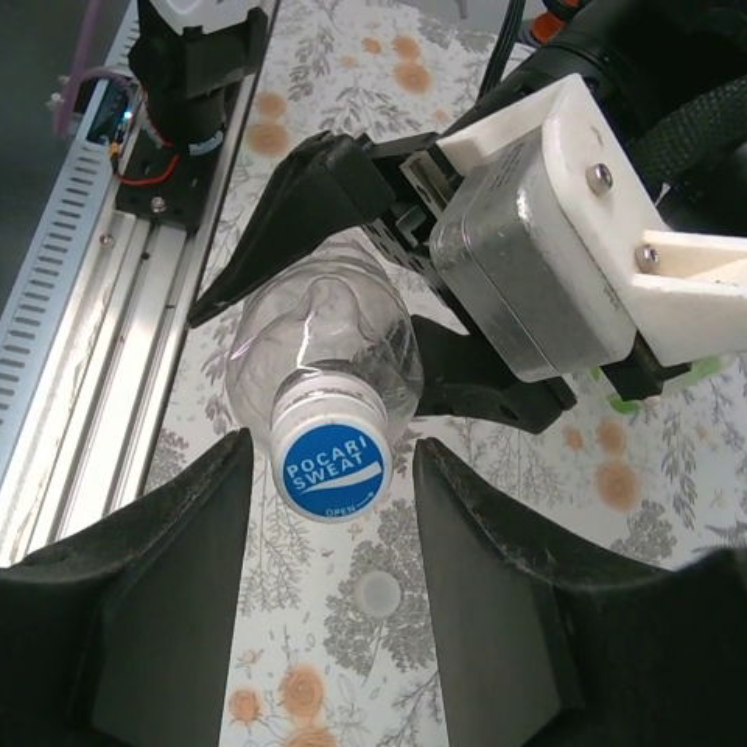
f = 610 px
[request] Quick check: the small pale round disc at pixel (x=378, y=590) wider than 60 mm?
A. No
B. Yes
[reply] A
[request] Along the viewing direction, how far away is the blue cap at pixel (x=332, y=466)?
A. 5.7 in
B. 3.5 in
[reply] A
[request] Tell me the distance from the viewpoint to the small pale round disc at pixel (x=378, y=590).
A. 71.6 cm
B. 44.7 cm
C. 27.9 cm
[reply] B
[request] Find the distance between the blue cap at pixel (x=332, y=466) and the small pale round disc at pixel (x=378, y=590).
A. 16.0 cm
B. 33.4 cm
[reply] B
